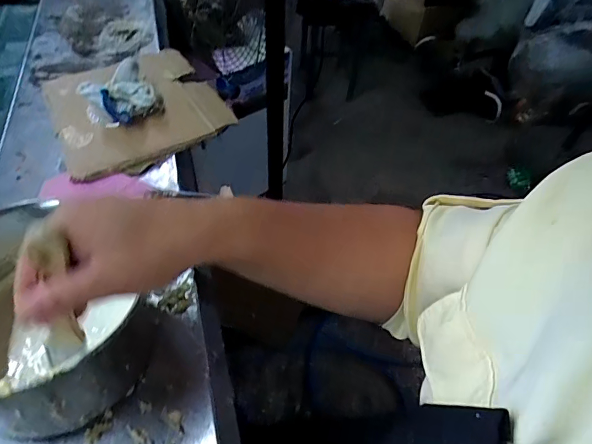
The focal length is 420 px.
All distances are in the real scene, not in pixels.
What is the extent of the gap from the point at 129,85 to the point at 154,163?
172 millimetres

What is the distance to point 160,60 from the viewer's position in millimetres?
751

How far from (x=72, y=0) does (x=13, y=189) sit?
27.05 inches

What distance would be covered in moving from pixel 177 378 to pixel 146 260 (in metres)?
0.18

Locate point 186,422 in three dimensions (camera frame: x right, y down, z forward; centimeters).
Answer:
(-9.4, 17.2, 35.6)

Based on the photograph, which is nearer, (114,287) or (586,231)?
(586,231)

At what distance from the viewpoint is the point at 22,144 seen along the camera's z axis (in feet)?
1.93

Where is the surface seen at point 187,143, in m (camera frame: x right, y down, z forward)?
(-0.151, -0.110, 0.581)

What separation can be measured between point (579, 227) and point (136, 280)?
0.774 feet

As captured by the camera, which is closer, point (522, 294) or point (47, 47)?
point (522, 294)

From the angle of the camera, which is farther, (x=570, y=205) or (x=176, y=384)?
(x=176, y=384)

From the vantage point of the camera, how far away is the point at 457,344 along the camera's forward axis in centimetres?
23.9

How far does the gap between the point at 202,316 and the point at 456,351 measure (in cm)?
26.1

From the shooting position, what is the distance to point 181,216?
24.9 cm

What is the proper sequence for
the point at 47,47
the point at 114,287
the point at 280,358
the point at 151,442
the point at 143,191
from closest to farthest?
the point at 114,287
the point at 151,442
the point at 143,191
the point at 47,47
the point at 280,358

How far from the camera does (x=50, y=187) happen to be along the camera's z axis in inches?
20.98

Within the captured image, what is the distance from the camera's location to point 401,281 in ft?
1.03

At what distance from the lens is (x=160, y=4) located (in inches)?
36.81

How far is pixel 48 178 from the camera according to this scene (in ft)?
1.80

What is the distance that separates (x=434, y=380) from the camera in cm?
25.4

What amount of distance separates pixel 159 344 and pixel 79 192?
241 mm

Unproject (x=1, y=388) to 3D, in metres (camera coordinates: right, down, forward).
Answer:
(-0.183, 0.103, 0.258)

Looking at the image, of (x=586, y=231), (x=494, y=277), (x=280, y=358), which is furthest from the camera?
(x=280, y=358)
